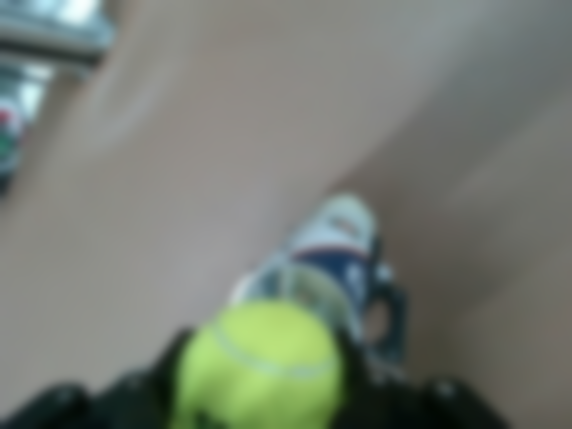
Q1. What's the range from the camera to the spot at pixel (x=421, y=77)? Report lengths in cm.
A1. approximately 31.9 centimetres

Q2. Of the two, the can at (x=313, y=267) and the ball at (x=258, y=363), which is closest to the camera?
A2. the ball

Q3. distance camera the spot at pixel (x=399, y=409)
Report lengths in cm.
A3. approximately 10.1 centimetres

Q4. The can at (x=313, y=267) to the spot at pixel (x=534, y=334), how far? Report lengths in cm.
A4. approximately 32.3 centimetres

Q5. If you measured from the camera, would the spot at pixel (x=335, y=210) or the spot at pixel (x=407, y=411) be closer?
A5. the spot at pixel (x=407, y=411)

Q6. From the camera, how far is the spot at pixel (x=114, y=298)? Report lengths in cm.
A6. approximately 48.4 centimetres

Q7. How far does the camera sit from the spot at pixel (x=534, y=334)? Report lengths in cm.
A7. approximately 35.8 centimetres

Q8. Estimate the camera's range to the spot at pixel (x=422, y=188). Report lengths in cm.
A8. approximately 34.7 centimetres

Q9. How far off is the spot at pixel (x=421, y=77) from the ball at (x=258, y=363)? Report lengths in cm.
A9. approximately 30.2 centimetres

